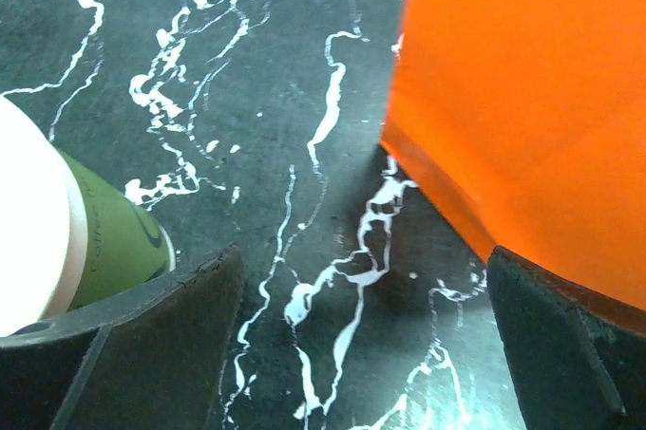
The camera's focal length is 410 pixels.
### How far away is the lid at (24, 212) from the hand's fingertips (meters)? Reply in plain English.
It measures 0.097 meters.

